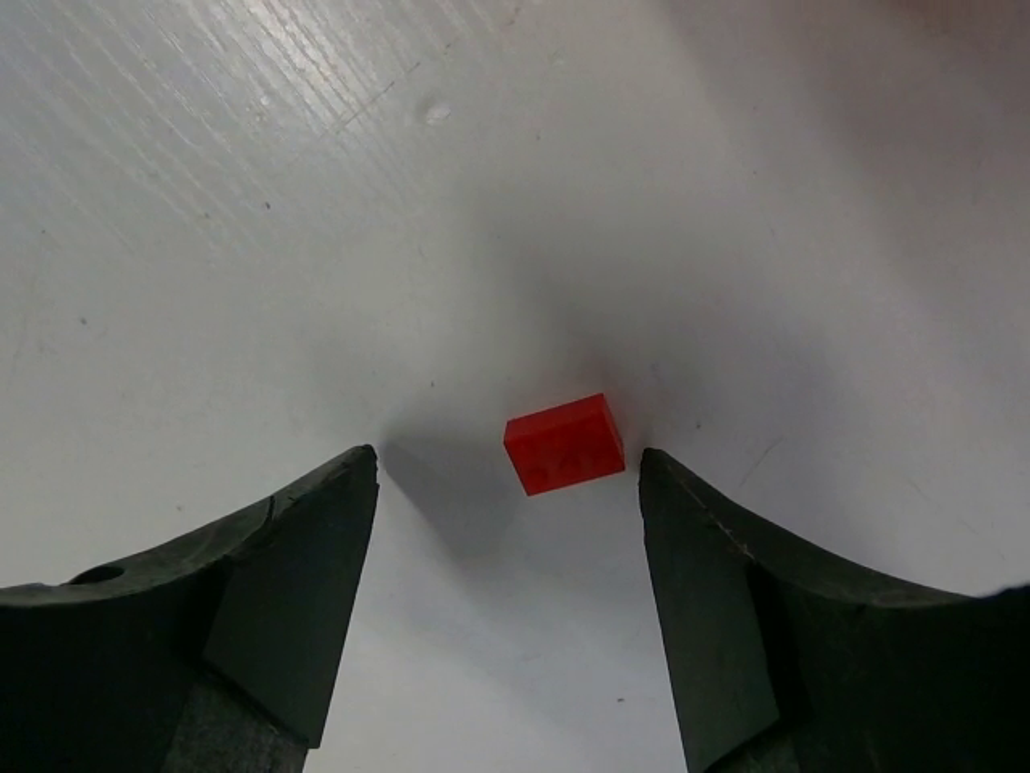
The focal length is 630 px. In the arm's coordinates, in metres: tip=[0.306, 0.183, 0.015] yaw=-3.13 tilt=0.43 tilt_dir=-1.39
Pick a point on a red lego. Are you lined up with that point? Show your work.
Red lego: pixel (559, 446)
Going straight down, the gripper lands at: (505, 461)
Error right in the picture ≈ 0.013 m
Error up in the picture ≈ 0.006 m
Picture right, in the arm's axes = (cos(yaw), sin(yaw)) = (cos(-3.13), sin(-3.13)) = (-1.000, -0.012)
Picture up, in the arm's axes = (-sin(yaw), cos(yaw)) = (0.012, -1.000)
Move = error right * picture right + error up * picture up = 0.013 * (-1.000, -0.012) + 0.006 * (0.012, -1.000) = (-0.013, -0.006) m
New position = tip + move = (0.306, 0.183) + (-0.013, -0.006) = (0.293, 0.177) m
Distance to move = sqrt((-0.013)^2 + (-0.006)^2) = 0.014 m
Lined up (within 0.02 m)? 0.014 < 0.02, so yes
